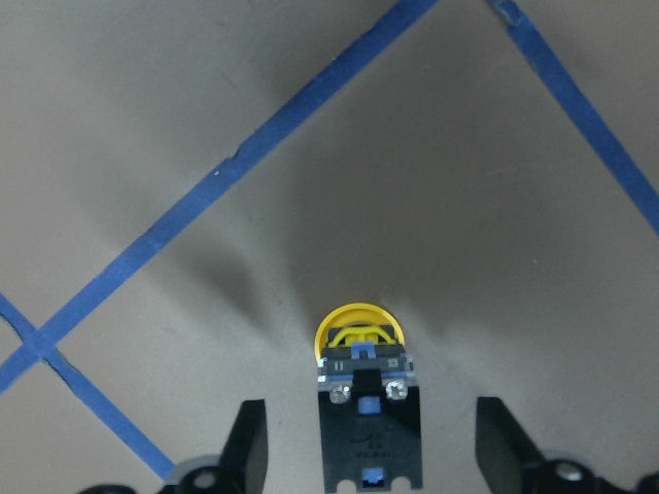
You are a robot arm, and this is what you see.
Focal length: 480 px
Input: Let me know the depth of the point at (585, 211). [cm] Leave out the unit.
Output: 19.9
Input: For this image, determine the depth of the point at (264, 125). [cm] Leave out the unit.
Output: 19.2
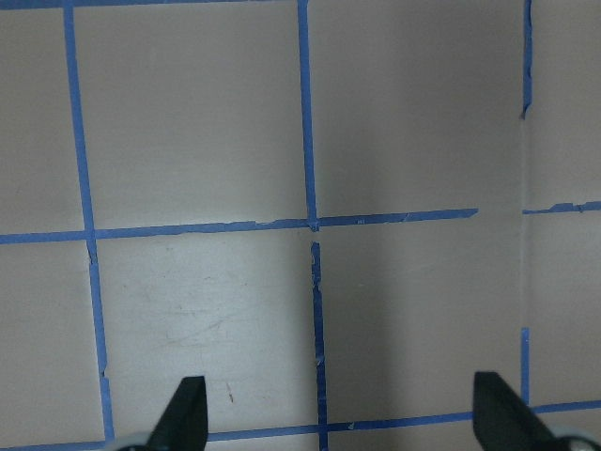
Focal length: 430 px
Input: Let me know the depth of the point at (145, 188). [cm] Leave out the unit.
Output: 46.3
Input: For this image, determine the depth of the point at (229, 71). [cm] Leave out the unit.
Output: 45.6
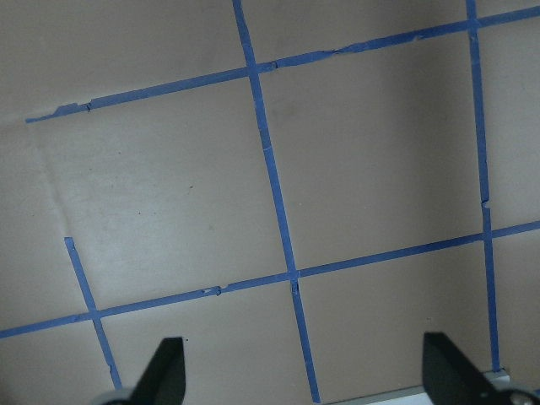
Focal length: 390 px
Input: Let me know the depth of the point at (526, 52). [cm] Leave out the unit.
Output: 41.9
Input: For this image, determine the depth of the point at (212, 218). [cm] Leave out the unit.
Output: 45.1
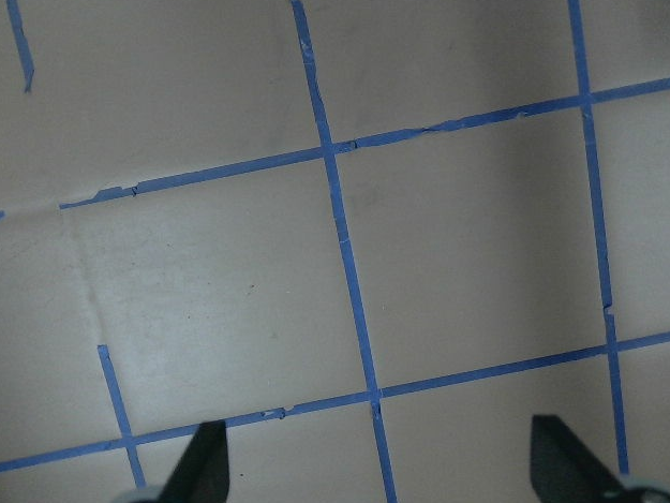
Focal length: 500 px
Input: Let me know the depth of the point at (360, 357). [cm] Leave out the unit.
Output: 48.2
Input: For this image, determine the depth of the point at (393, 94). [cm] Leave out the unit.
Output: 44.1
